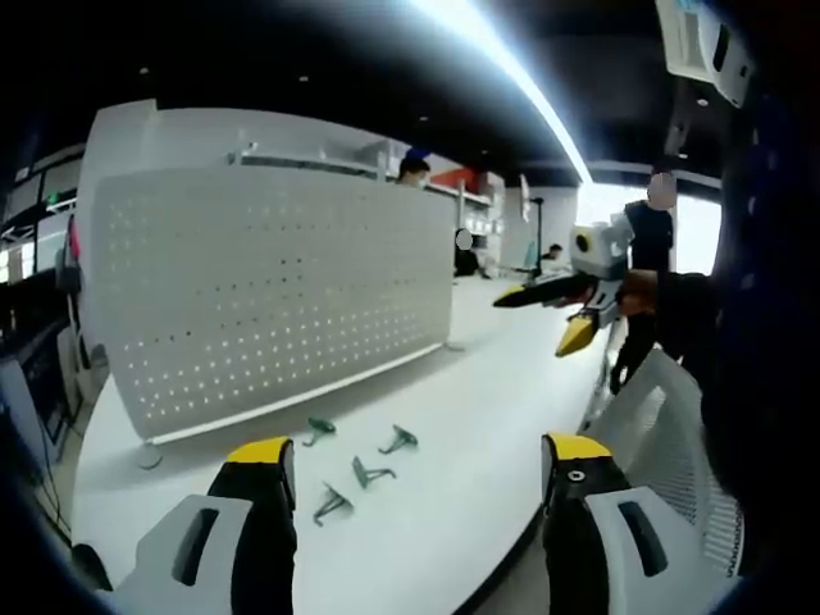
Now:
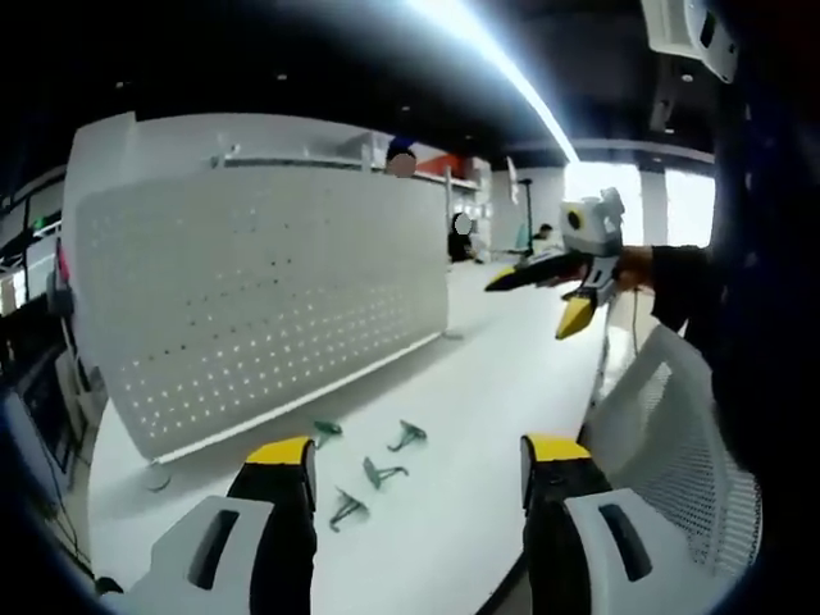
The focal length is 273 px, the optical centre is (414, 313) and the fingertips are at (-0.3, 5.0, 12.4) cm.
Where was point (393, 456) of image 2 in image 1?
[383, 459]
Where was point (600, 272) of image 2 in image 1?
[604, 294]
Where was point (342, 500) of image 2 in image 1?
[328, 495]
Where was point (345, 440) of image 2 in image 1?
[338, 438]
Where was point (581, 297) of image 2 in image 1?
[583, 318]
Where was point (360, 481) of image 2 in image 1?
[348, 479]
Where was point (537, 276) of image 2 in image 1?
[544, 295]
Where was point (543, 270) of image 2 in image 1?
[551, 290]
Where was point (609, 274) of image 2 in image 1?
[612, 297]
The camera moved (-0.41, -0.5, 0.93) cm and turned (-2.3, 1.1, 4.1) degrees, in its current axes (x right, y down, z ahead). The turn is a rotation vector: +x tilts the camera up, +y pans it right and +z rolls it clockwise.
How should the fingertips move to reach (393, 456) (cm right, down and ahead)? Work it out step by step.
Match in image 1: (383, 459)
Lens distortion: too large to triangulate
Depth ≈ 30.1 cm
Right of the camera ≈ -2.5 cm
Down from the camera ≈ 17.6 cm
Offset = (right, down, depth) − fingertips = (-2.5, 17.6, 30.1) − (-0.3, 5.0, 12.4) = (-2.2, 12.6, 17.7) cm
Between the fingers? no
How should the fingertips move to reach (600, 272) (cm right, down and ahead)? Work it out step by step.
Match in image 1: (604, 294)
Lens distortion: too large to triangulate
Depth ≈ 24.2 cm
Right of the camera ≈ 20.1 cm
Down from the camera ≈ -4.4 cm
Offset = (right, down, depth) − fingertips = (20.1, -4.4, 24.2) − (-0.3, 5.0, 12.4) = (20.4, -9.4, 11.8) cm
Between the fingers? no
